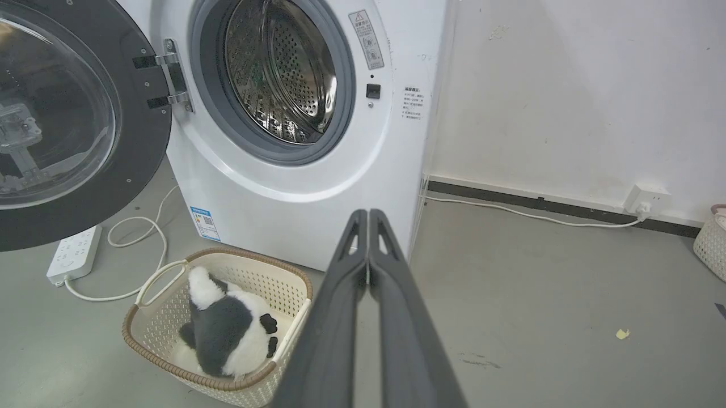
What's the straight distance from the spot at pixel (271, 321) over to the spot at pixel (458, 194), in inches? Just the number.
31.4

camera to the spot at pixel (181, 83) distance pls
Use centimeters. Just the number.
55.4

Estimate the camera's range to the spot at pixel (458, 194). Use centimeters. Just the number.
105.4

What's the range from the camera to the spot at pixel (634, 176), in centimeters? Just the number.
83.8

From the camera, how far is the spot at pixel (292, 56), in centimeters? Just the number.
78.8

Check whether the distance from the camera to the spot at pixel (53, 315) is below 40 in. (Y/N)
Y

